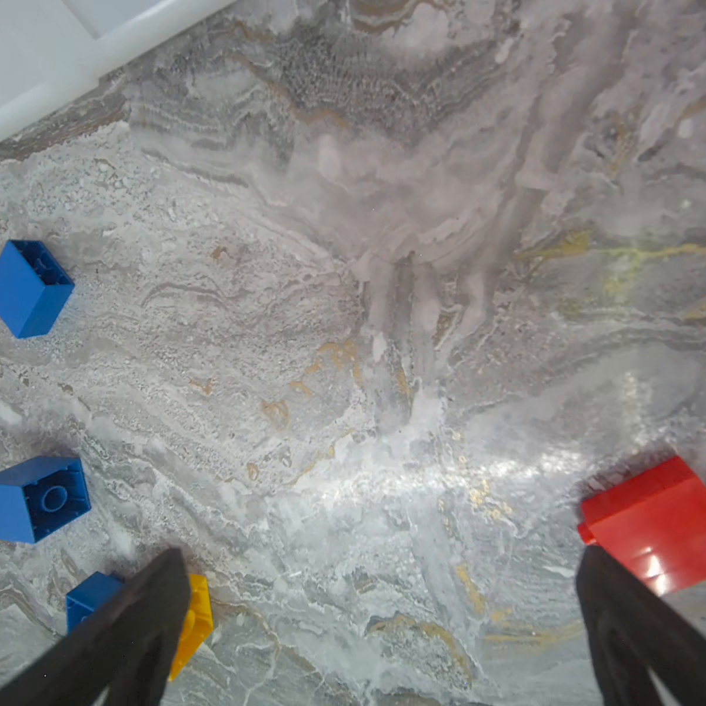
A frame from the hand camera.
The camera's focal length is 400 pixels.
Q: In a mirror-image copy of this photo, is the red lego located at (x=656, y=520) to the right or left of the blue brick located at (x=29, y=287)?
A: left
Q: Which way do you tap the red lego located at (x=656, y=520), right or left in this view, to open the gap between it and the blue brick located at (x=29, y=287)?
A: right
